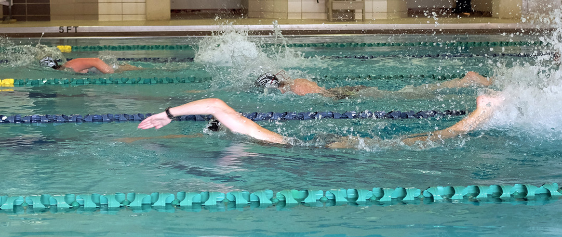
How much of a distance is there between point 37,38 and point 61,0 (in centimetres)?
283

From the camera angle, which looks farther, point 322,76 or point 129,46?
point 129,46

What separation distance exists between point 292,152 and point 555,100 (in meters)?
1.52

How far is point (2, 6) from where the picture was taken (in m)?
12.2

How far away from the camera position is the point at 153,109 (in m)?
4.68

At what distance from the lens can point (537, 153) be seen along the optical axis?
3345 millimetres

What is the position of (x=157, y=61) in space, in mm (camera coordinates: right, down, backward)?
(-1163, -541, -7206)

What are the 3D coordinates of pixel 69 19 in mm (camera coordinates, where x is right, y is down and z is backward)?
(-3365, -1572, -12222)

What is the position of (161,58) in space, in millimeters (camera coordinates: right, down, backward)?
(-1153, -584, -7401)

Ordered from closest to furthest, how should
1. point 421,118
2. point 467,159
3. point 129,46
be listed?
point 467,159 → point 421,118 → point 129,46

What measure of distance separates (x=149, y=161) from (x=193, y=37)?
679 centimetres

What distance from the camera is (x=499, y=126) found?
147 inches

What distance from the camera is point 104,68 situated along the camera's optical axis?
6.13m

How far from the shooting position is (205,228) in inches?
93.8

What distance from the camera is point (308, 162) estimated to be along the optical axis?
127 inches

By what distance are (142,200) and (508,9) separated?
1101cm

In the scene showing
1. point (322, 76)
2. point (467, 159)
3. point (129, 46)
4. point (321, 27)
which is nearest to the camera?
point (467, 159)

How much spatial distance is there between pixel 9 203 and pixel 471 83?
335 cm

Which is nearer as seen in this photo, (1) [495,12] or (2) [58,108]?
(2) [58,108]

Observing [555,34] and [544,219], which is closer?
[544,219]

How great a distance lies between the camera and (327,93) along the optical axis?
4956mm

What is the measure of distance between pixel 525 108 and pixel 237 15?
10158 millimetres

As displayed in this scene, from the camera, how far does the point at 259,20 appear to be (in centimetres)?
1178
